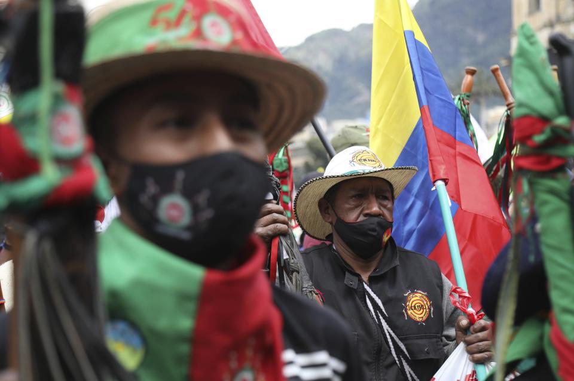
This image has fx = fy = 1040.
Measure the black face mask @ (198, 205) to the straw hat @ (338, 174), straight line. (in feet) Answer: My estimate is 4.2 feet.
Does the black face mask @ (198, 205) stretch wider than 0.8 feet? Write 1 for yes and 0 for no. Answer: 0
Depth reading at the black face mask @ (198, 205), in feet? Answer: Around 4.1 feet.
